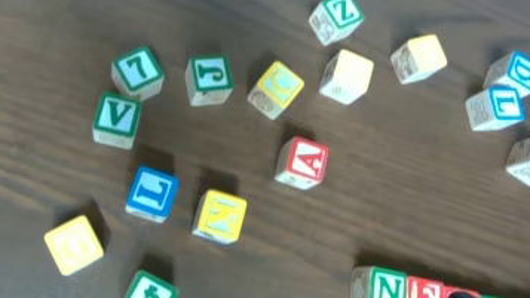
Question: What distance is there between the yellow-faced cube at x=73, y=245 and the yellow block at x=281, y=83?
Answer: 19.7 cm

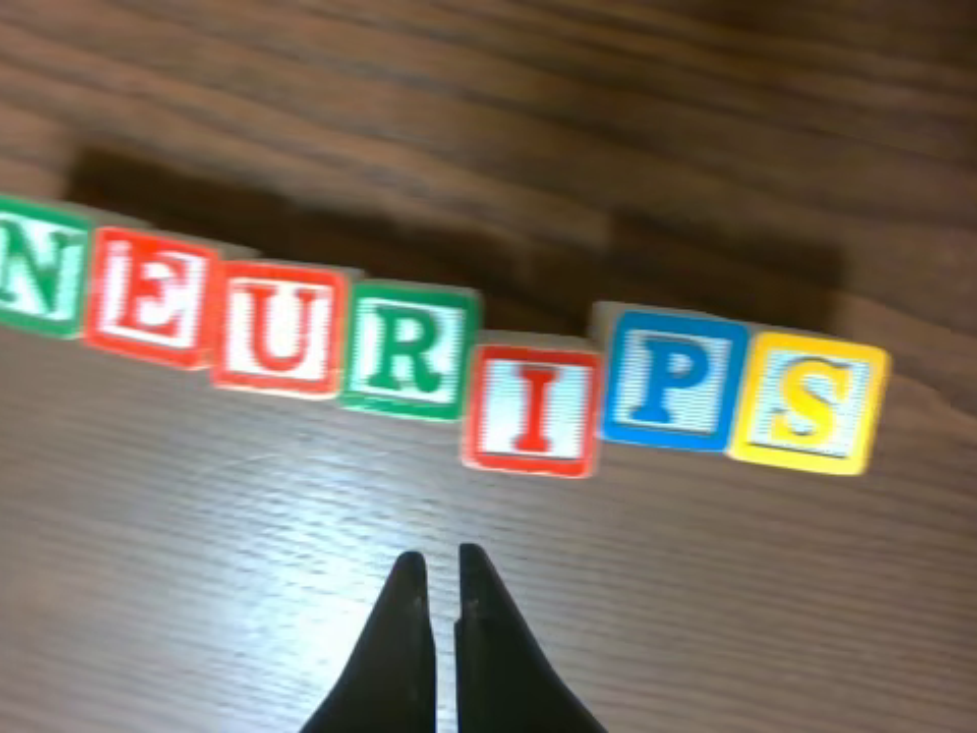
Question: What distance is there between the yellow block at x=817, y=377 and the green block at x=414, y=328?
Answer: 9.1 cm

